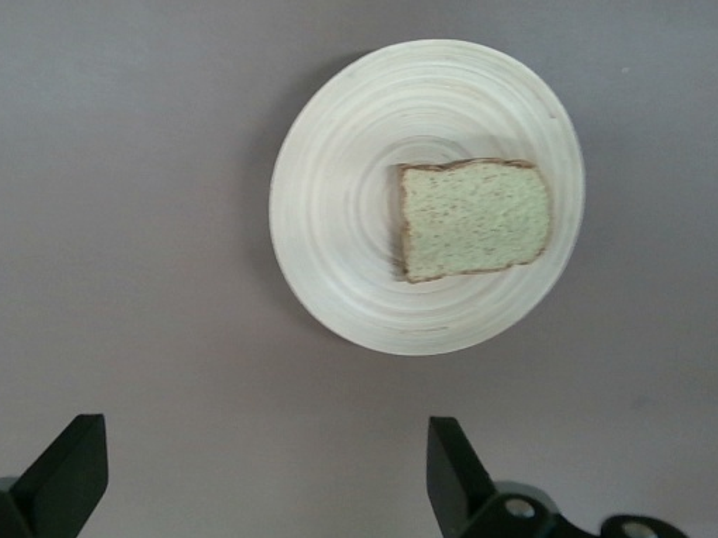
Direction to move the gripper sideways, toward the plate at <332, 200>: right.
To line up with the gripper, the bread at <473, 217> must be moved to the left in this image.
